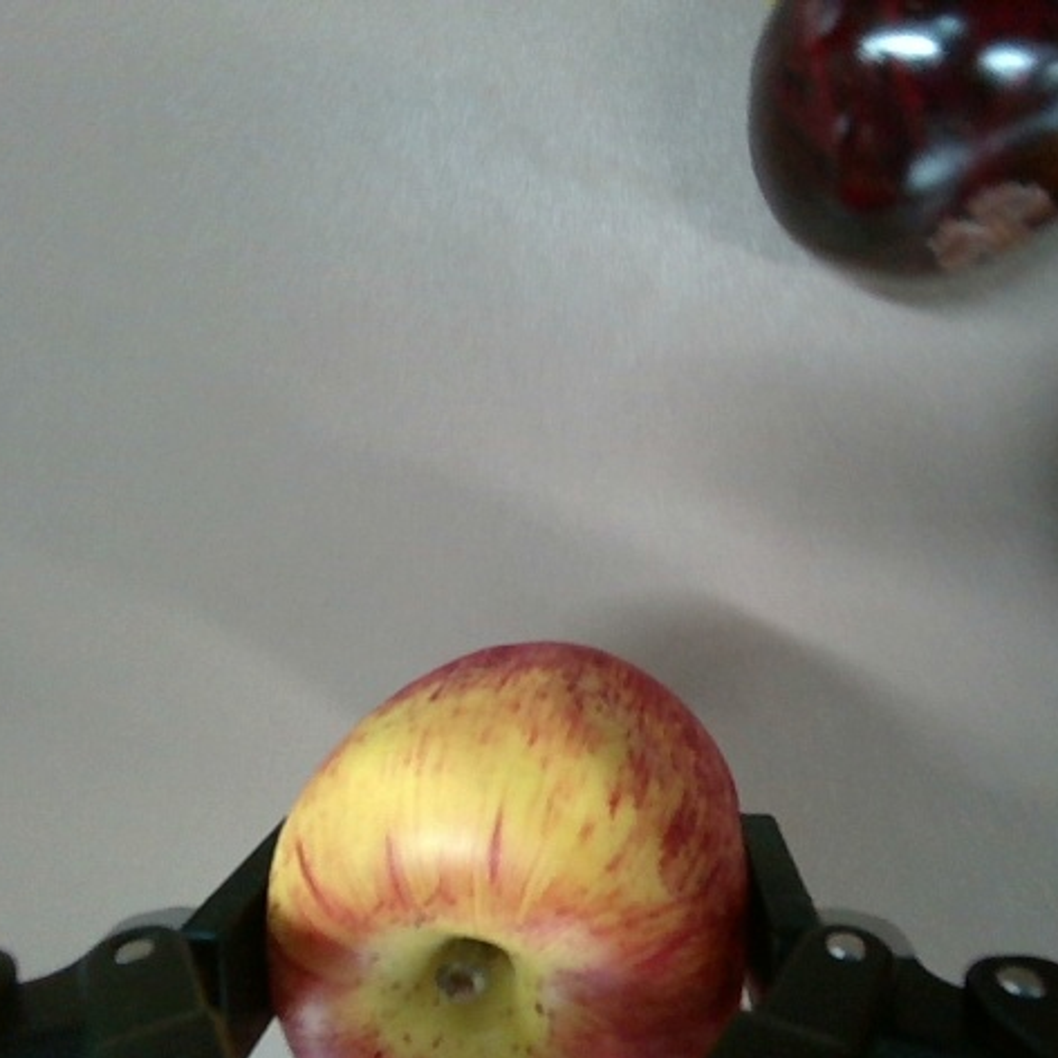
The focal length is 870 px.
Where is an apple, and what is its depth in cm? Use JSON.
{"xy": [512, 868], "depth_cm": 11.3}
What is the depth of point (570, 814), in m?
0.116
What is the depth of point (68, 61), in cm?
22.1
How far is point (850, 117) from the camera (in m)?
0.132
